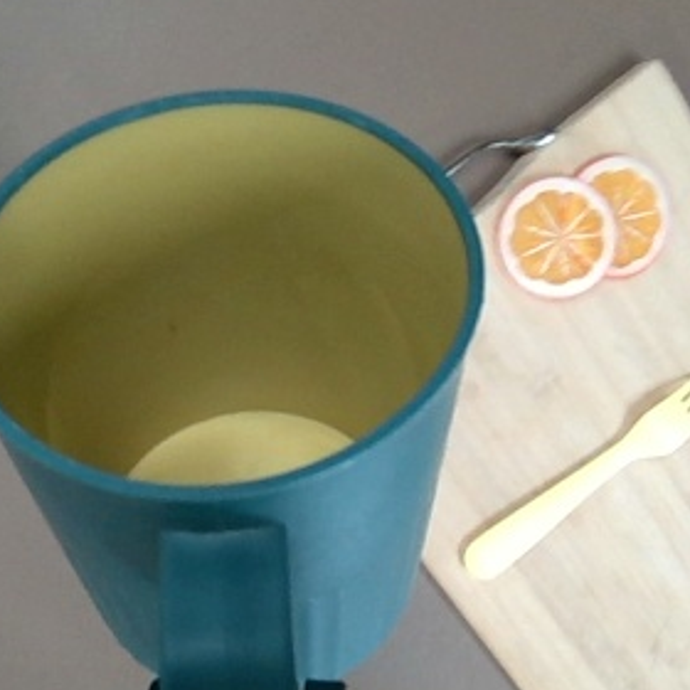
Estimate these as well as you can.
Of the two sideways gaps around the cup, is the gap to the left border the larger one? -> no
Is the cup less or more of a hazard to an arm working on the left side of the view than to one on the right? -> more
